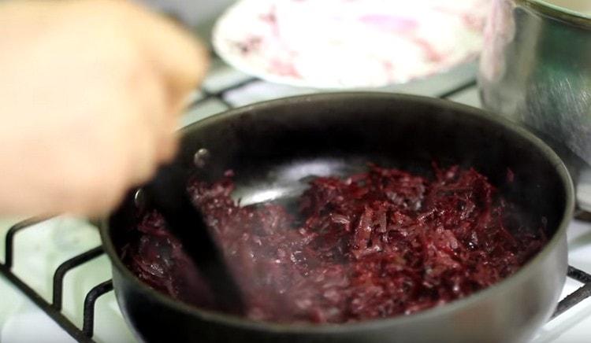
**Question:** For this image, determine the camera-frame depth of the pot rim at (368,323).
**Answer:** The pot rim at (368,323) sits about 63.7 centimeters away.

